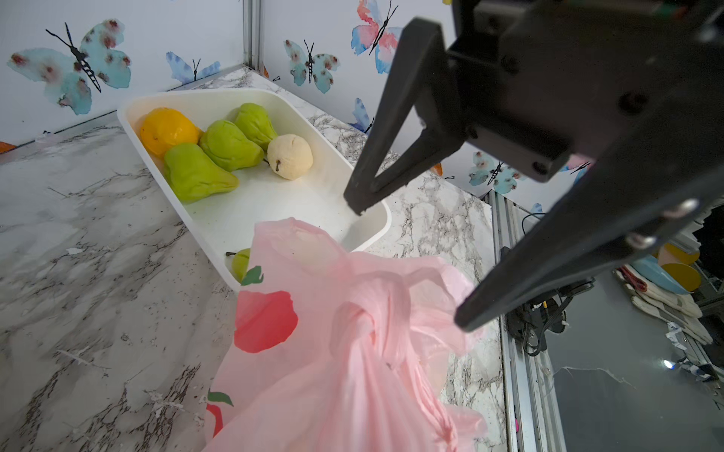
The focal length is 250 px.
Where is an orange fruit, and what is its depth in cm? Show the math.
Position in the image: (167, 131)
Edge pixels: (157, 108), (175, 145)
Size in the image = sqrt((175 - 157)**2 + (145 - 108)**2) = 41 px
Physical size ~ 5.2 cm
Depth = focal length * physical size / size in the image = 250 * 5.2 / 41 = 31.7 cm
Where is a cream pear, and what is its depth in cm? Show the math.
Position in the image: (290, 156)
Edge pixels: (270, 166), (309, 145)
Size in the image = sqrt((309 - 270)**2 + (166 - 145)**2) = 44 px
Physical size ~ 7.3 cm
Depth = focal length * physical size / size in the image = 250 * 7.3 / 44 = 41.5 cm
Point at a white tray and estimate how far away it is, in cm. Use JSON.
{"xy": [130, 113], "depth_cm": 33.2}
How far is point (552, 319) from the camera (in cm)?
43.2
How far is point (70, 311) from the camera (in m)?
0.248
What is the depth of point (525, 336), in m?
0.427
